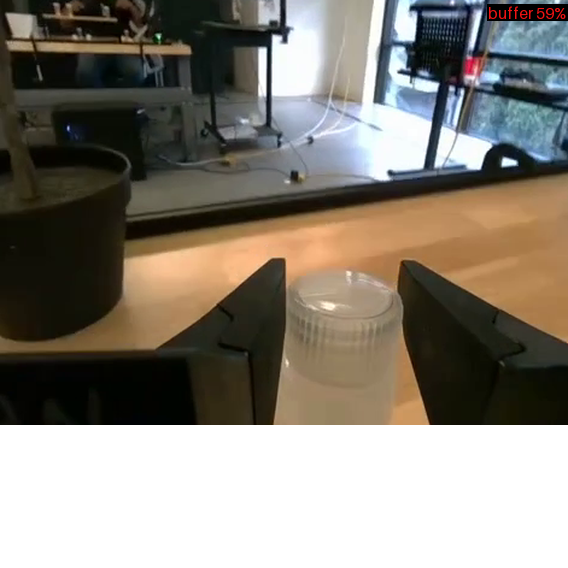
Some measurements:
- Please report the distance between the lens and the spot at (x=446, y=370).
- 0.07 metres
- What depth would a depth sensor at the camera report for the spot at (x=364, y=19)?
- 4.52 metres
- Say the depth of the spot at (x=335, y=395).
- 0.10 metres
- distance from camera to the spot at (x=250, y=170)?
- 2.95 metres
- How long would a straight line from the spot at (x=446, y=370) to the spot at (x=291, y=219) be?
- 0.35 metres
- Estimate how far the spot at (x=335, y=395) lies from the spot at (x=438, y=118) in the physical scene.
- 3.04 metres
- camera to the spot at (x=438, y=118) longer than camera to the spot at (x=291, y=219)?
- yes
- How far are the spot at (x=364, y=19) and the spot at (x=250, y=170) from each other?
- 2.77 metres
